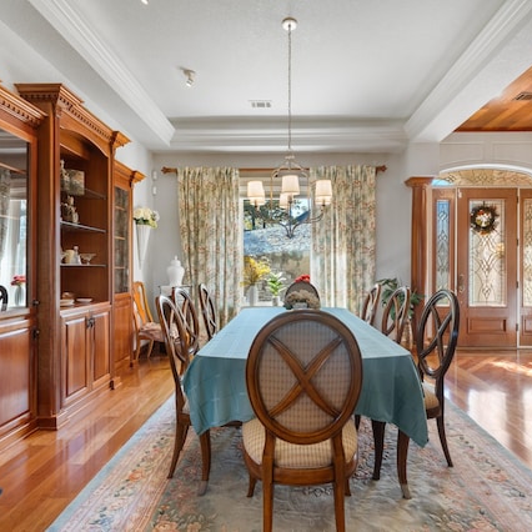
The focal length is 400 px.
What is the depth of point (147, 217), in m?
5.027
